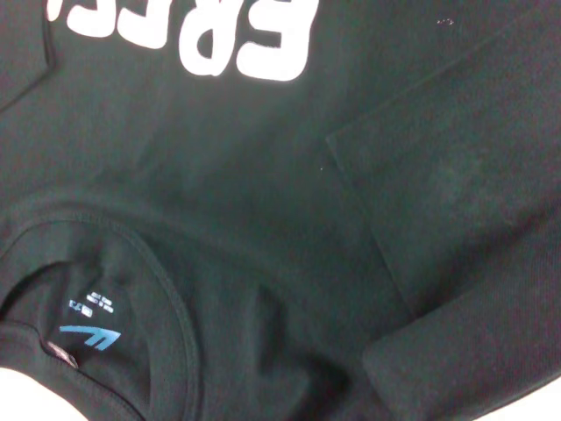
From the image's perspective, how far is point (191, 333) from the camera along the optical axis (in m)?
0.243

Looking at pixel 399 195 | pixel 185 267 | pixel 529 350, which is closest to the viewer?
pixel 529 350

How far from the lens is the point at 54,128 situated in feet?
0.960

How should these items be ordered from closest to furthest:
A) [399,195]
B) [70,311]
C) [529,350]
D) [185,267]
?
[529,350], [399,195], [185,267], [70,311]

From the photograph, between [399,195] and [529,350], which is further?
[399,195]

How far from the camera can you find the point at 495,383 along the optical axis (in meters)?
0.172

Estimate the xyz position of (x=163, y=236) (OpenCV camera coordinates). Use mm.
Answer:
(-58, 11, 253)

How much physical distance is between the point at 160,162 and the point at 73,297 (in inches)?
3.63

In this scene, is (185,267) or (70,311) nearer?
(185,267)

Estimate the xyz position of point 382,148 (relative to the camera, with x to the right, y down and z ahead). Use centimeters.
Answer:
(3.7, -2.4, 20.3)

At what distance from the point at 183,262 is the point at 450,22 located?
151mm

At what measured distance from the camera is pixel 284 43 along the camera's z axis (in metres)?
0.225

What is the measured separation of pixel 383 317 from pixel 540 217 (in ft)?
0.214

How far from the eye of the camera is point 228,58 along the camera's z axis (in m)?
0.239

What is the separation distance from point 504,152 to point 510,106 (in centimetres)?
1.6

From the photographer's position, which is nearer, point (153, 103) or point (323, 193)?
point (323, 193)

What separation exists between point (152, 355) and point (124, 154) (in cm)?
9.9

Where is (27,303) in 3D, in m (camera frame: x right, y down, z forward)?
(-0.145, 0.051, 0.302)

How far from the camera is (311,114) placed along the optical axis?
0.716 feet

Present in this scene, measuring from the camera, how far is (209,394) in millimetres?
236

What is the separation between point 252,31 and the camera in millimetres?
233

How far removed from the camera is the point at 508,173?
0.182 m

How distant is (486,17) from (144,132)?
0.161m
